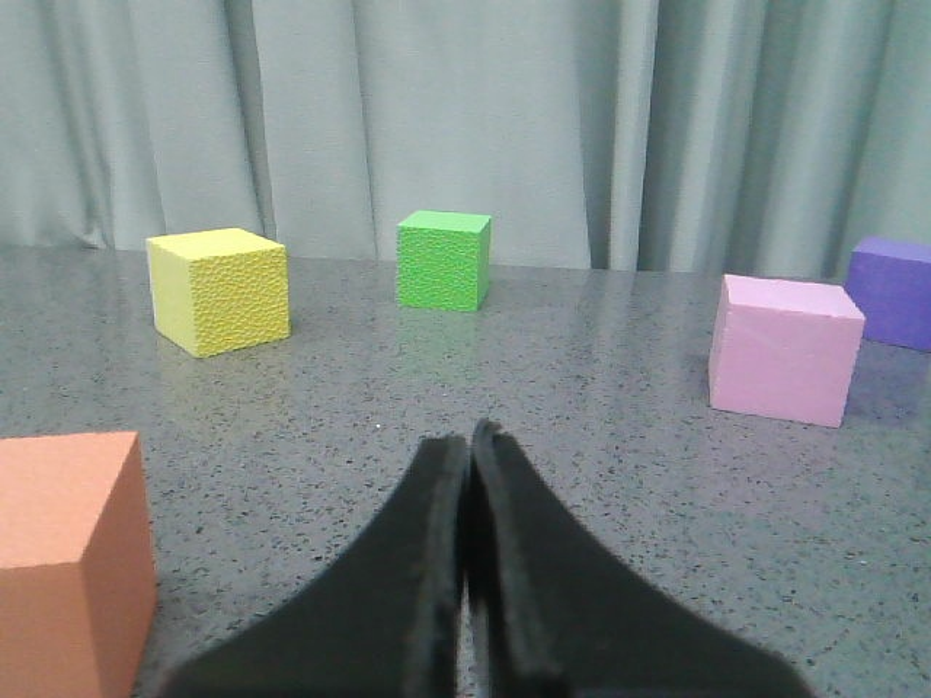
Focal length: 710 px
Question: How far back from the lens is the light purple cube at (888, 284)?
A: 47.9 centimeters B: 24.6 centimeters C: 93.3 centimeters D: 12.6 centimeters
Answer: A

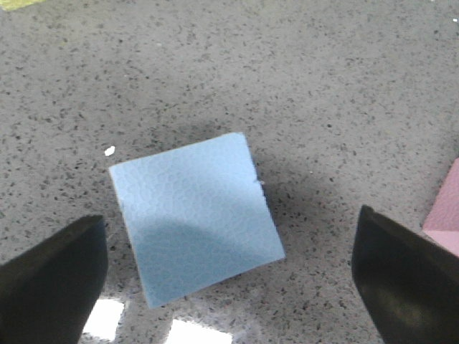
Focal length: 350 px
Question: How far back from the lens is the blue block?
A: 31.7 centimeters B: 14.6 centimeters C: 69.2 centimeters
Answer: B

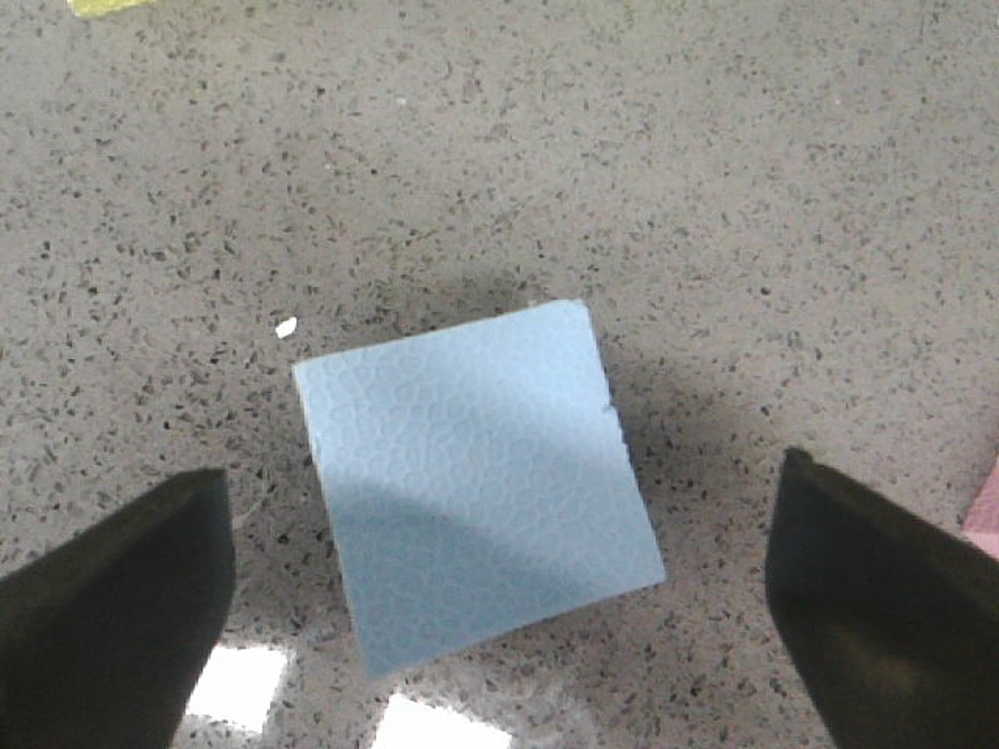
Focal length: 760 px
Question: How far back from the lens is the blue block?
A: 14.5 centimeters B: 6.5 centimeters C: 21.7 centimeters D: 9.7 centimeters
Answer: A

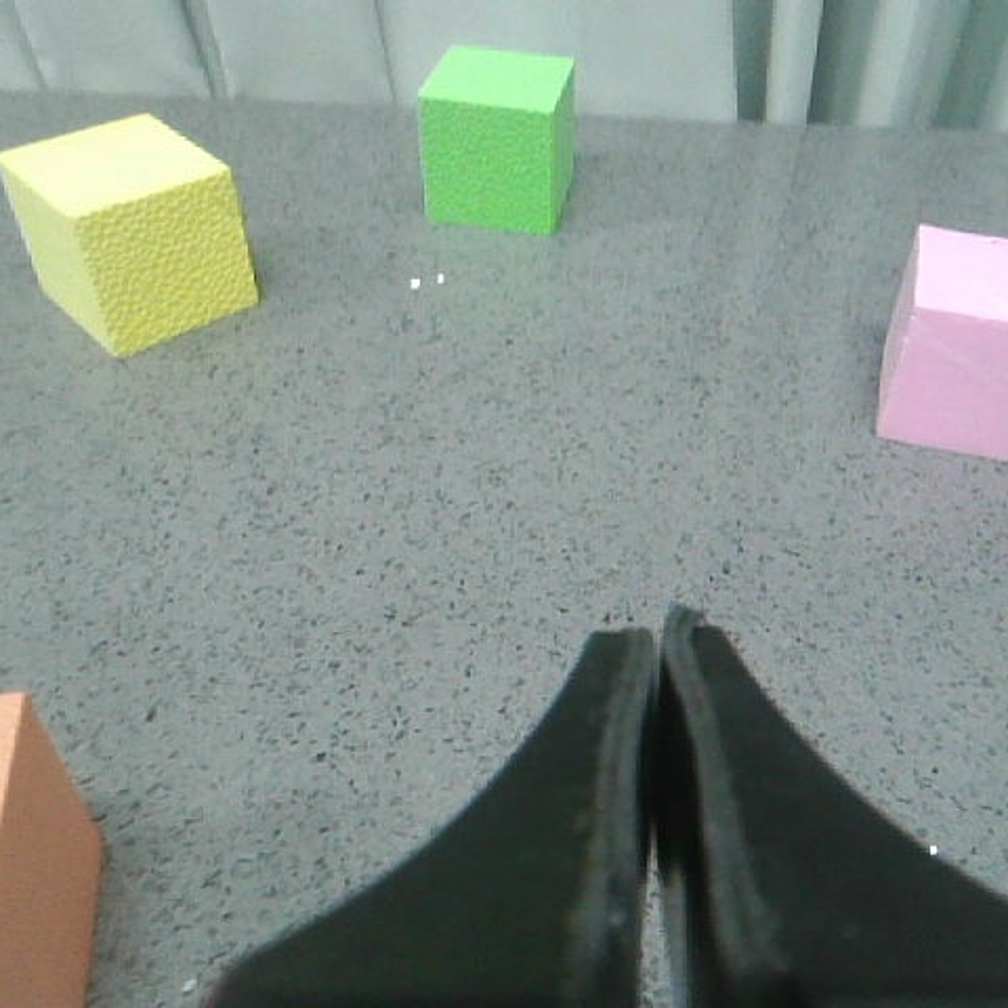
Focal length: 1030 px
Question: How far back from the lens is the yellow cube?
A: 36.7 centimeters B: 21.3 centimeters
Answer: A

